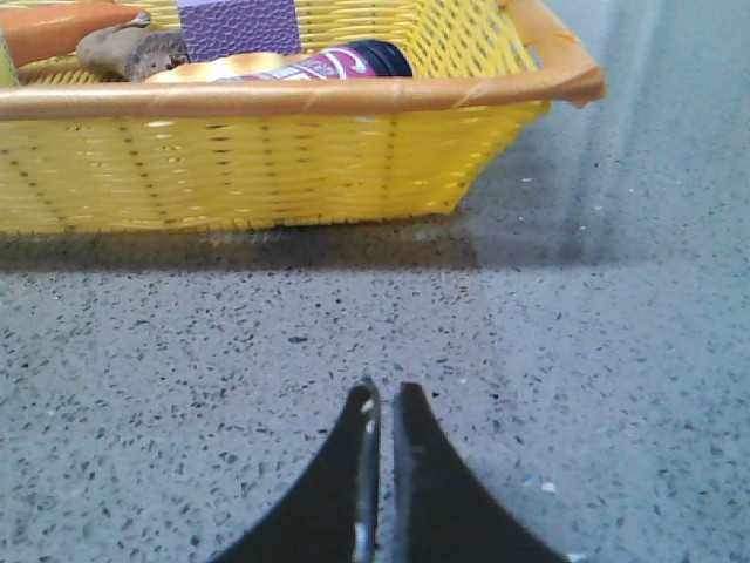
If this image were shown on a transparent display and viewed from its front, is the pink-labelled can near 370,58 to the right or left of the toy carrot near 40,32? right
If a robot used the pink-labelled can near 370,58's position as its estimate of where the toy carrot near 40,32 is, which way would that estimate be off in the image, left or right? right
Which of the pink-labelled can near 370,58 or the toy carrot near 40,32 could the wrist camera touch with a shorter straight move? the pink-labelled can
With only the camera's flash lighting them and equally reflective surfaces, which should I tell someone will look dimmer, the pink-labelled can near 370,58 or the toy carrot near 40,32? the toy carrot
